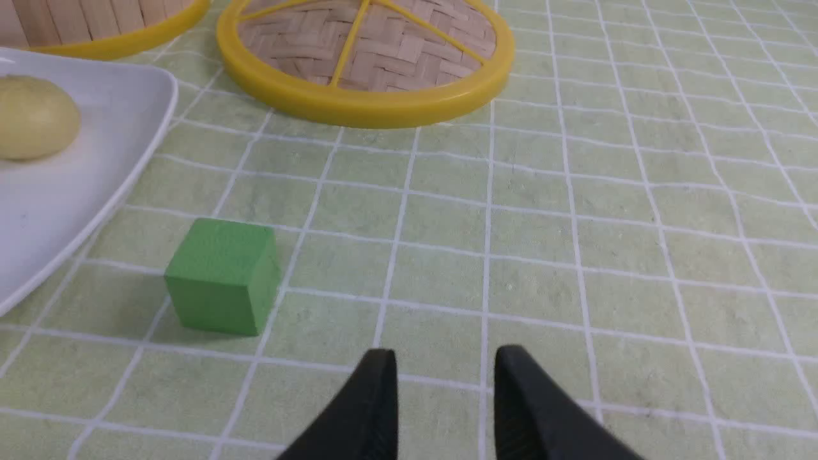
If the camera image is displayed rotated a half-turn, which side, right or left, would the green cube seen at (x=224, y=276) be on relative to the woven steamer lid?
Right.
Turn the image a quarter turn counterclockwise. Which of the woven steamer lid or the green cube seen at (x=224, y=276) would then be further left?
The woven steamer lid.
Between the woven steamer lid and the green cube seen at (x=224, y=276), which would min() with key set to pixel x return, the woven steamer lid or the green cube seen at (x=224, y=276)?
The green cube.
Would the green cube seen at (x=224, y=276) need a longer hook than the woven steamer lid to pull it in to the camera?
No.
Imagine walking toward the camera from a point far beyond both objects along its line of sight. Which would you reach first, the green cube seen at (x=224, y=276) or the woven steamer lid?
The woven steamer lid.
